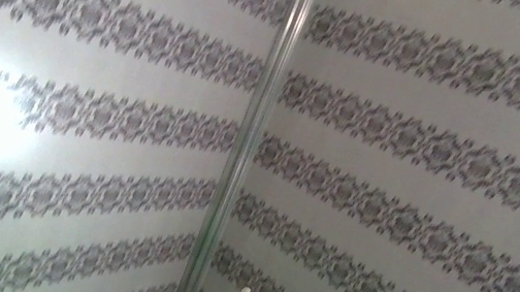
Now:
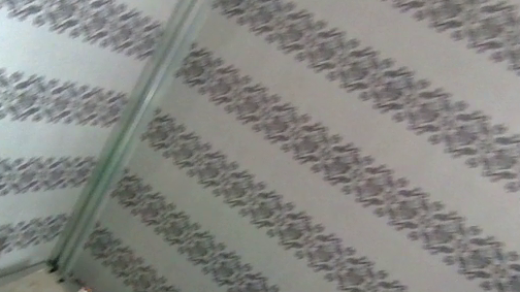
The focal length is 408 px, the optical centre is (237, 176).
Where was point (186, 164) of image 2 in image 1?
[268, 234]
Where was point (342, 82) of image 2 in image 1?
[393, 150]
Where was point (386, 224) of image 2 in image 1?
[456, 280]
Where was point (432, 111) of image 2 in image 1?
[482, 167]
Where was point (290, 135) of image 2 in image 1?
[354, 201]
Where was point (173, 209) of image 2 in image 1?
[261, 275]
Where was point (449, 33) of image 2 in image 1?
[485, 95]
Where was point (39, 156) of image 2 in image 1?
[151, 236]
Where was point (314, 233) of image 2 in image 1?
[387, 291]
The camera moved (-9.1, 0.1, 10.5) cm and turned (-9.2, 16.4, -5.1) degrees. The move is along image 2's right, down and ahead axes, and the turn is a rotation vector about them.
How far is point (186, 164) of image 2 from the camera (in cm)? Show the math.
In image 1: (268, 234)
Lens distortion: small
Without the rotation = (268, 234) rotated by (9.2, -16.4, 5.1) degrees = (148, 166)
Shift in x = 148 - 186 = -38 px
Pixels from centre = 148 - 237 = -89 px
Depth = (focal length × move right - pixels from centre × move ahead) / shift = (408 × (-9.1) - (-89) × 10.5) / (-38) = (-3712.8 - (-934.5)) / (-38) = -2778.3 / (-38) = 73.1 cm
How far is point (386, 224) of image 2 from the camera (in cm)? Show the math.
In image 1: (456, 280)
Lens distortion: small
Without the rotation = (456, 280) rotated by (9.2, -16.4, 5.1) degrees = (313, 217)
Shift in x = 313 - 386 = -73 px
Pixels from centre = 313 - 237 = 76 px
Depth = (focal length × move right - pixels from centre × move ahead) / shift = (408 × (-9.1) - 76 × 10.5) / (-73) = (-3712.8 - 798) / (-73) = -4510.8 / (-73) = 61.8 cm
